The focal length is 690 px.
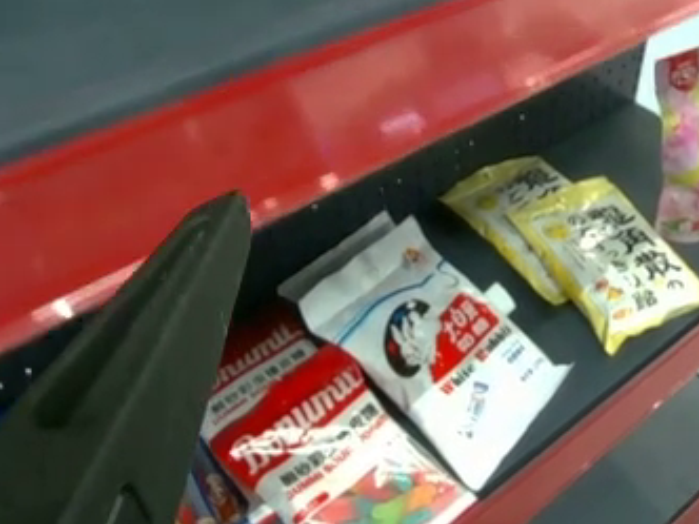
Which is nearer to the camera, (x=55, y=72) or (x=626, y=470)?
(x=55, y=72)

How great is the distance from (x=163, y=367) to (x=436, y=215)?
0.645m

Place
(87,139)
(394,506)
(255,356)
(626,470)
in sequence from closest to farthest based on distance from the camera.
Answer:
(87,139), (394,506), (255,356), (626,470)

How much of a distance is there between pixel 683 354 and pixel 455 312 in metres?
0.217

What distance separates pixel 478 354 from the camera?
0.567 metres

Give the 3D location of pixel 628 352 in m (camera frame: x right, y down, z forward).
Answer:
(0.249, 0.083, 0.582)

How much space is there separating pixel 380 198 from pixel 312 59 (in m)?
0.490

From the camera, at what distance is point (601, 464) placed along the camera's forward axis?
0.888 metres

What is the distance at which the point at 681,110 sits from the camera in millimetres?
579

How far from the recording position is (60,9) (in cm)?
25.1

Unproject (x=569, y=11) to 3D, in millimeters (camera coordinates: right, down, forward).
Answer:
(82, -94, 246)

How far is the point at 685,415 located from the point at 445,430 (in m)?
0.561

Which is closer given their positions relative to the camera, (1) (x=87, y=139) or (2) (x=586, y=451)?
(1) (x=87, y=139)

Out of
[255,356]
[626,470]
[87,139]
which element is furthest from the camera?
[626,470]

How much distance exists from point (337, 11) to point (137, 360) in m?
0.160

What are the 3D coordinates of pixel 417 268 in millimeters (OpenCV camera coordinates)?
(64, 8, 624)

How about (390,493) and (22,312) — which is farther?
(390,493)

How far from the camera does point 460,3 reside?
229 mm

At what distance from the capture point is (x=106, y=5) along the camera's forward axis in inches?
9.83

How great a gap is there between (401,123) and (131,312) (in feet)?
0.479

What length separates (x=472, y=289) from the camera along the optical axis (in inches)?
23.77

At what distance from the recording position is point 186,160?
0.676 feet

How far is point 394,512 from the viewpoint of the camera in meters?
0.508
